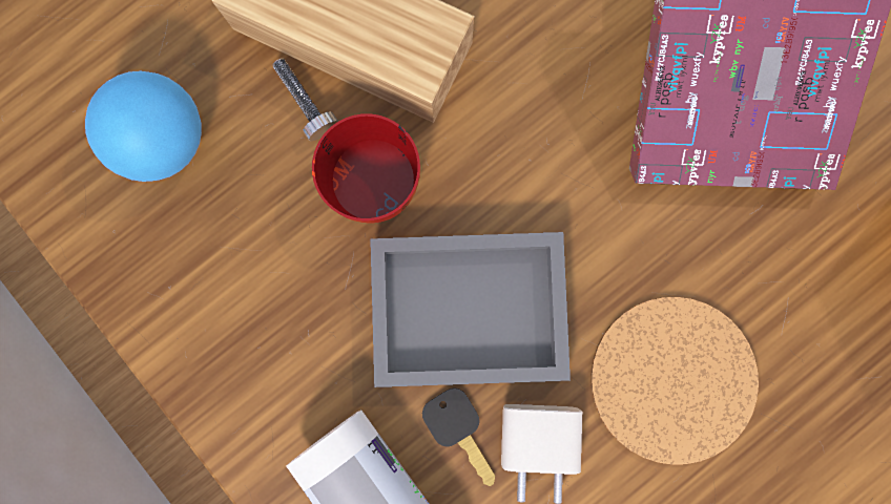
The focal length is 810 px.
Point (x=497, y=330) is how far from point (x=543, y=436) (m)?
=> 0.06 m
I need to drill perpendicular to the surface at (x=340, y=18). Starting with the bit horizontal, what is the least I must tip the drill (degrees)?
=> 90 deg
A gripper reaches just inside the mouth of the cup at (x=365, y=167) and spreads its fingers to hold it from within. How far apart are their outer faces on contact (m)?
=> 0.05 m
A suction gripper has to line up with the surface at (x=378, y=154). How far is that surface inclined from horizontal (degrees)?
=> 0 deg
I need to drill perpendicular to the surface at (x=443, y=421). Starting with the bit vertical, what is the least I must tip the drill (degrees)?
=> 0 deg
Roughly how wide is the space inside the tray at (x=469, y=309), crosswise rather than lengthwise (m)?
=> 0.06 m
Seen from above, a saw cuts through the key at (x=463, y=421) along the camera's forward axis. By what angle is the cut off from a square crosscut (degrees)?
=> 58 deg
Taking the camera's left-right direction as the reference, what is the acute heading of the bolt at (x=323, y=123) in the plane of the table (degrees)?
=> 56 deg
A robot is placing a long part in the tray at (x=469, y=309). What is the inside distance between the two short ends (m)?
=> 0.09 m
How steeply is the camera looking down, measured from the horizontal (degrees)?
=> 85 deg
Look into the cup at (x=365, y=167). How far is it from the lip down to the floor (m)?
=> 0.04 m
